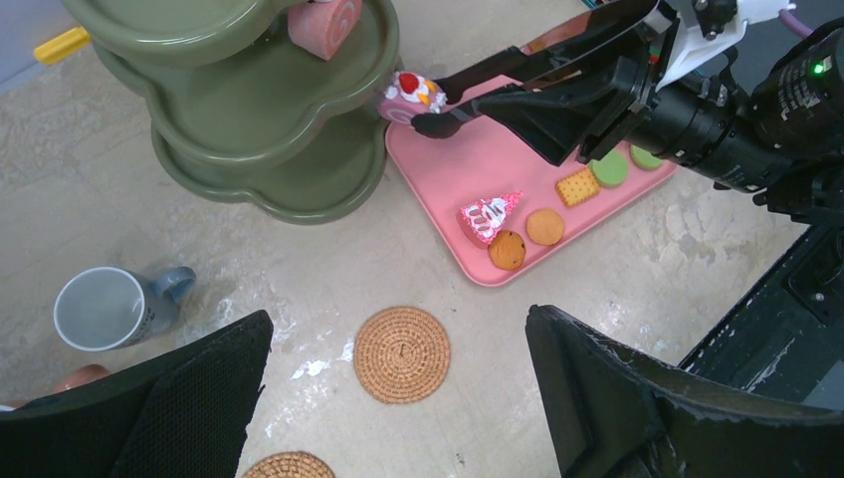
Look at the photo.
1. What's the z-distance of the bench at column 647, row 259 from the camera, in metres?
0.492 metres.
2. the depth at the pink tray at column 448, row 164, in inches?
19.3 inches.
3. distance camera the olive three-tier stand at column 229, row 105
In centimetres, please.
34.5 centimetres.
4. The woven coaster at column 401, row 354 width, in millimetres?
100 millimetres.
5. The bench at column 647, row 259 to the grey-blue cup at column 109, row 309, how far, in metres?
0.554 metres.
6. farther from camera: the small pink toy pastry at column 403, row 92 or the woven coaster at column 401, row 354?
The woven coaster.
